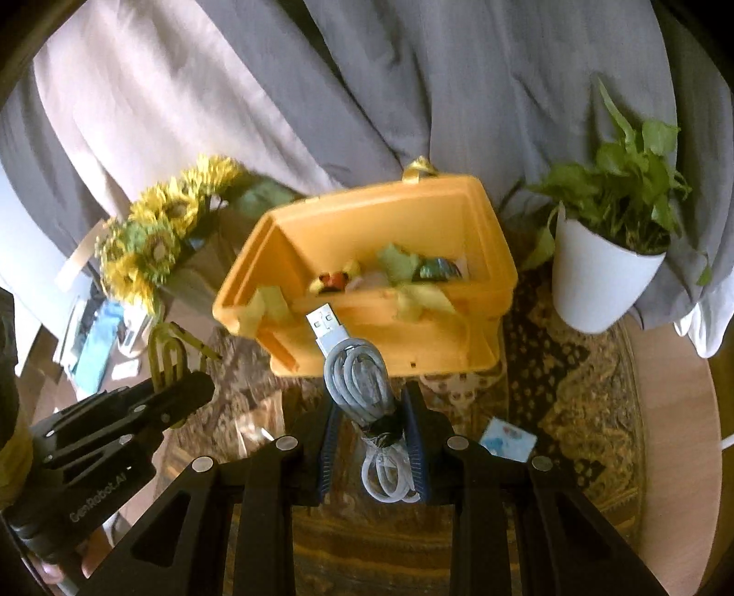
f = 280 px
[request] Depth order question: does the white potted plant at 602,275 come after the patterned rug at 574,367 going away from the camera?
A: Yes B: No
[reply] B
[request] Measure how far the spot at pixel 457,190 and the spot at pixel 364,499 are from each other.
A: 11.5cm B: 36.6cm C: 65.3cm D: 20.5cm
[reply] B
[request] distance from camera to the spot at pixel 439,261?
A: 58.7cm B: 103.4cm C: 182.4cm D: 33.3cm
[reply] D
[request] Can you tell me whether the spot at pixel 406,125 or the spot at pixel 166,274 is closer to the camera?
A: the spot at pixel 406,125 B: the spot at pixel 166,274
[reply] B
